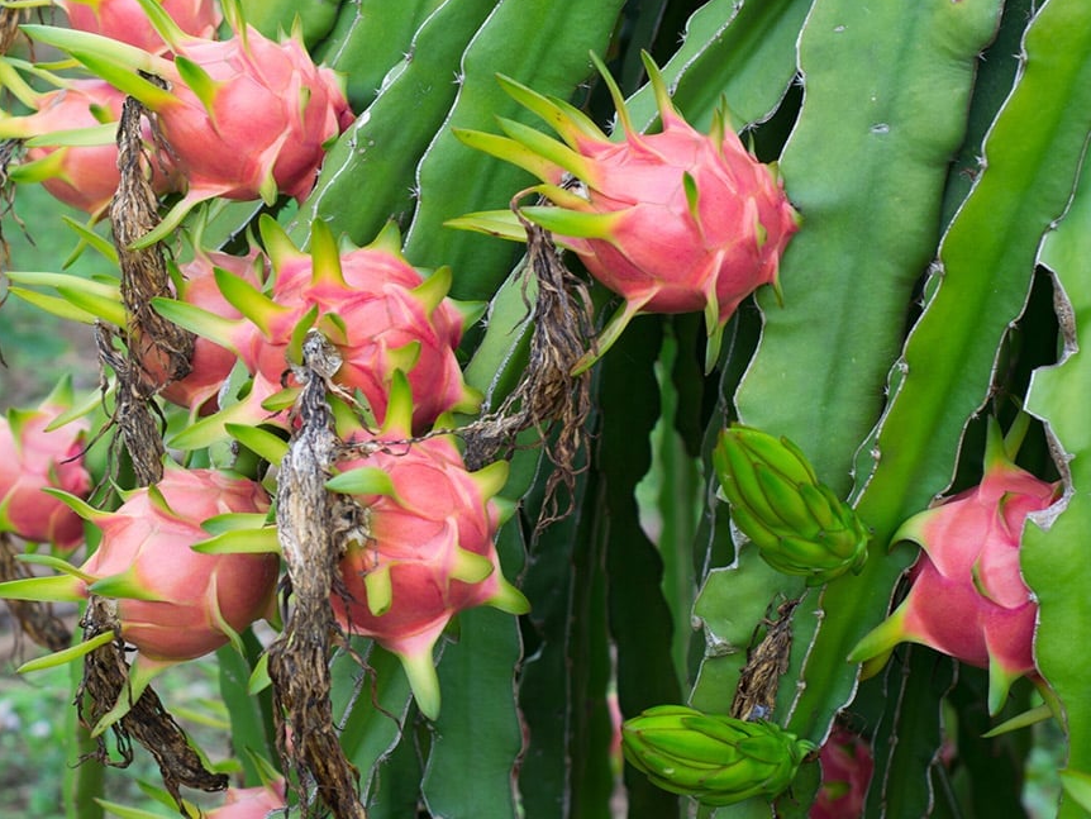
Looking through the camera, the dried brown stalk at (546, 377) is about 109.3 cm away.
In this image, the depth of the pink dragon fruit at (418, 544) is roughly 104.1 cm.
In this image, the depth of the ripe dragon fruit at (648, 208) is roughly 107.4 cm.
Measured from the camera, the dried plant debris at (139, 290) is 114.6 cm away.
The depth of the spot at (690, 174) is 107.5 cm.
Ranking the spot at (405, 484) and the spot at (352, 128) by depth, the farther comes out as the spot at (352, 128).
